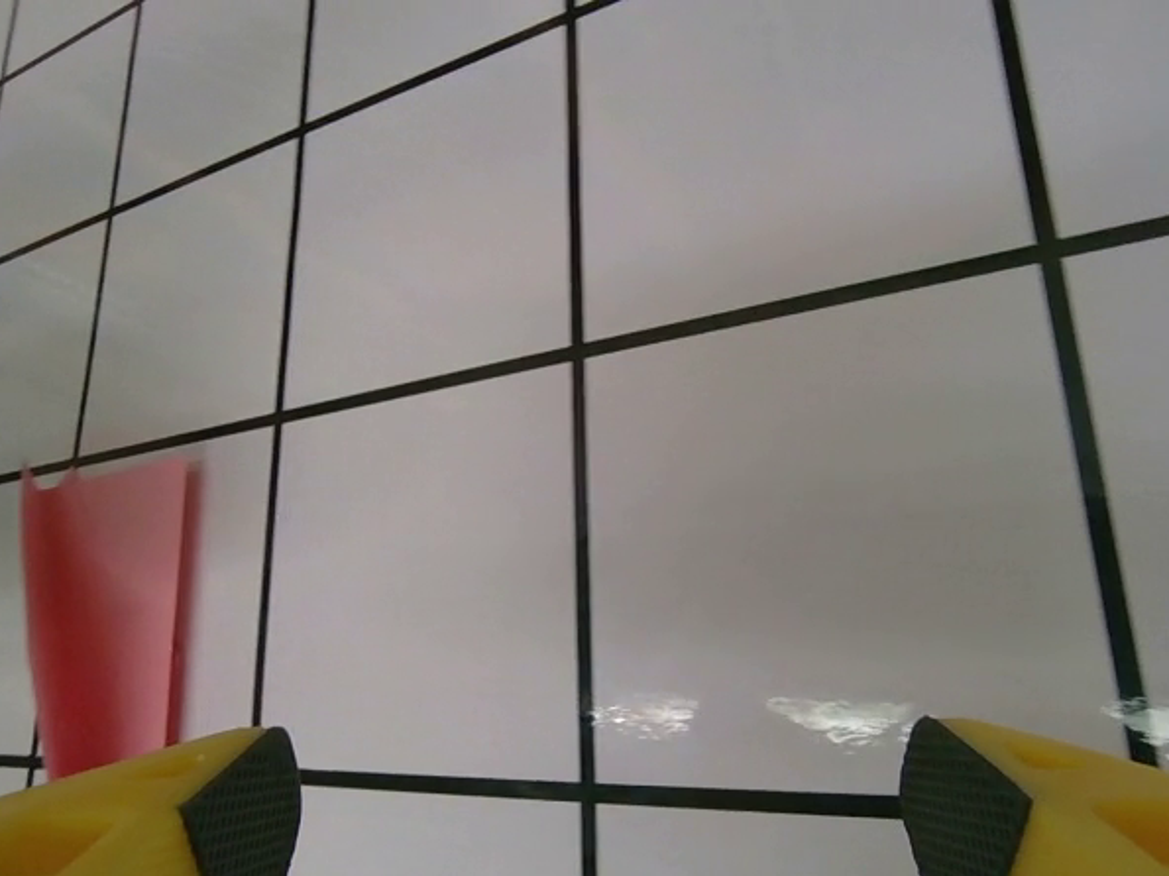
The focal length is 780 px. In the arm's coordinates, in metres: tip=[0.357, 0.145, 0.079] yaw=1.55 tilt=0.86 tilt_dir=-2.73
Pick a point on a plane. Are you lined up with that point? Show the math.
Plane: pixel (109, 609)
Where the gripper would land if lowered straight down: (753, 744)
Error right in the picture ≈ -0.204 m
Error up in the picture ≈ 0.041 m
Picture right, in the arm's axes = (cos(yaw), sin(yaw)) = (cos(1.55), sin(1.55)) = (0.021, 1.000)
Picture up, in the arm's axes = (-sin(yaw), cos(yaw)) = (-1.000, 0.021)
Move = error right × picture right + error up × picture up = -0.204 × (0.021, 1.000) + 0.041 × (-1.000, 0.021) = (-0.045, -0.203) m
Goal = tip + move = (0.357, 0.145) + (-0.045, -0.203) = (0.312, -0.058) m
Length of the move = √((-0.045)² + (-0.203)²) = 0.208 m
Lined up (within 0.02 m)? 0.208 ≥ 0.02, so no
